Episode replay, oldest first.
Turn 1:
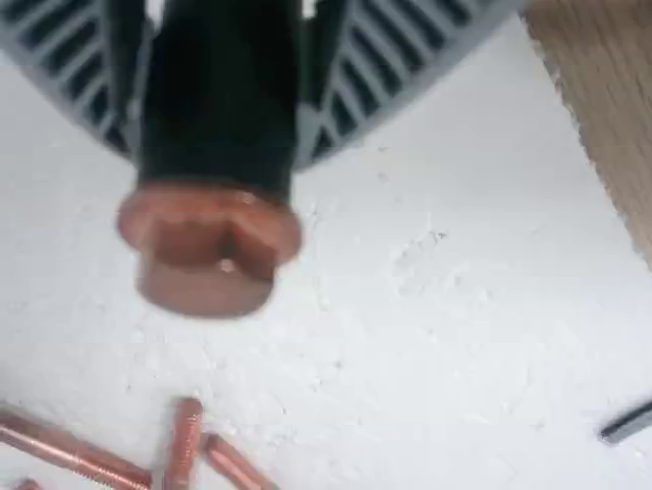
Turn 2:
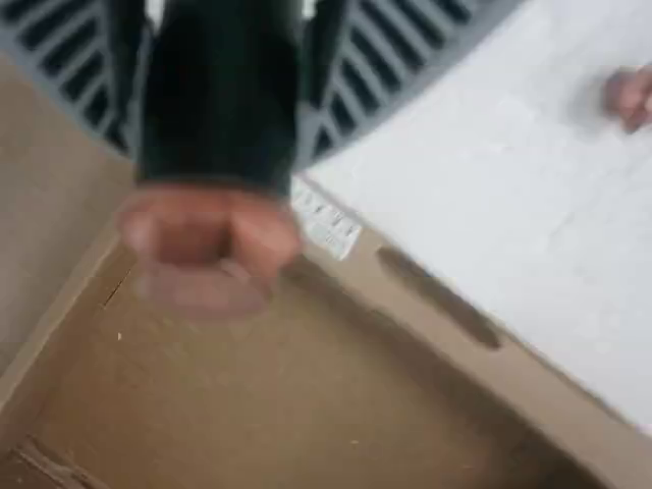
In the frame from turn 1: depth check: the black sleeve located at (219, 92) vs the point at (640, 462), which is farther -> the point at (640, 462)
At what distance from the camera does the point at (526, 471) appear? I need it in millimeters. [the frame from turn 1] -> around 208 millimeters
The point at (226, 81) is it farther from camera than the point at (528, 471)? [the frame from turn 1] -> no
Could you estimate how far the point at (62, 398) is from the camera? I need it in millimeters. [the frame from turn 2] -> around 261 millimeters
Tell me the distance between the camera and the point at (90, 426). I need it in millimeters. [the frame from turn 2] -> around 255 millimeters
